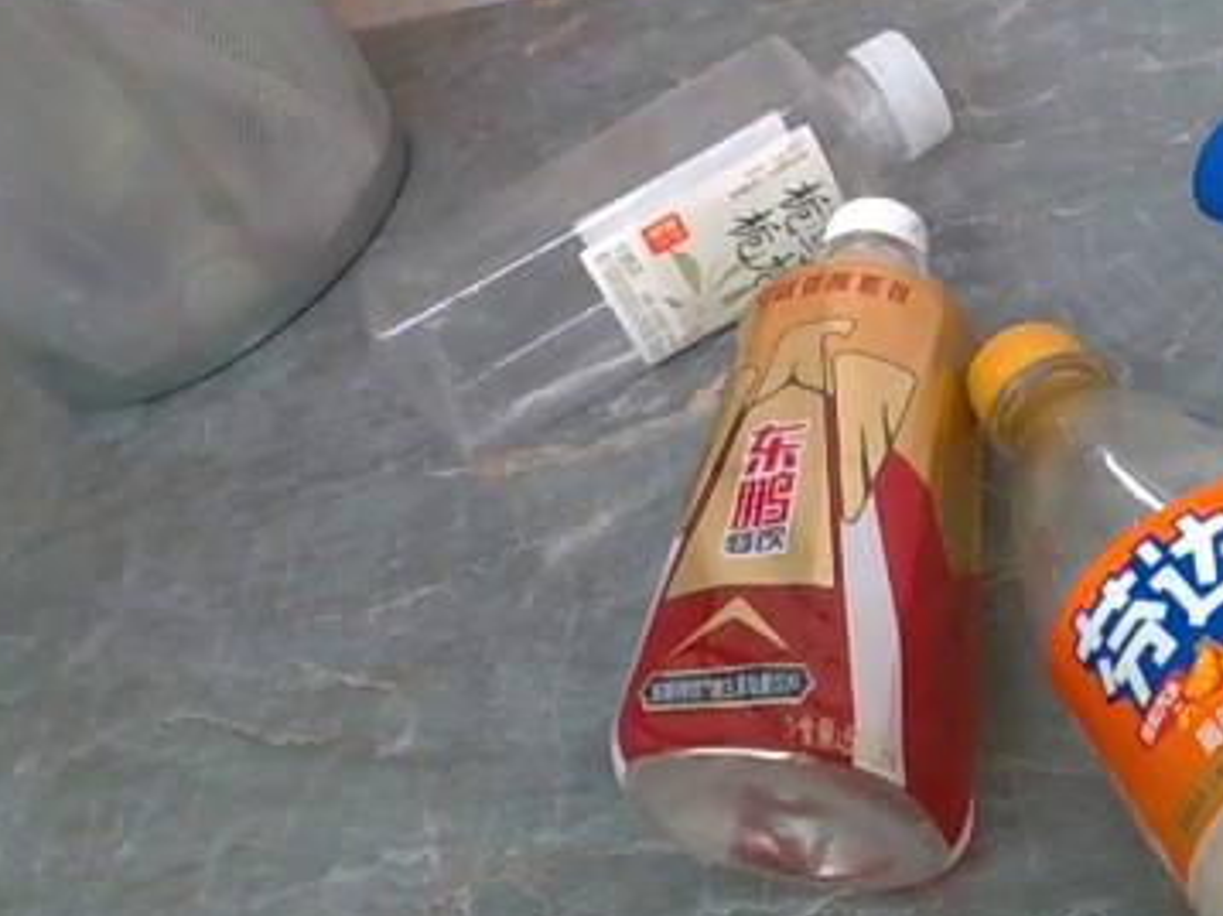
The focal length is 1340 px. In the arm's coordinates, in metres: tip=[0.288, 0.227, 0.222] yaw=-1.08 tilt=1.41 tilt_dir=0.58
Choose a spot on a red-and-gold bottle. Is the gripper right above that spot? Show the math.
Red-and-gold bottle: pixel (818, 555)
Spot straight below the gripper: below the image
Offset right in the image ≈ -0.014 m
Offset up in the image ≈ 0.135 m
Image right, in the arm's axes = (cos(yaw), sin(yaw)) = (cos(-1.08), sin(-1.08)) = (0.471, -0.882)
Image up, in the arm's axes = (-sin(yaw), cos(yaw)) = (0.882, 0.471)
Move = offset right × image right + offset up × image up = -0.014 × (0.471, -0.882) + 0.135 × (0.882, 0.471) = (0.112, 0.076) m
New position = tip + move = (0.288, 0.227) + (0.112, 0.076) = (0.400, 0.303) m
Distance to move = √(0.112² + 0.076²) = 0.135 m
Lined up (within 0.02 m)? 0.135 ≥ 0.02, so no
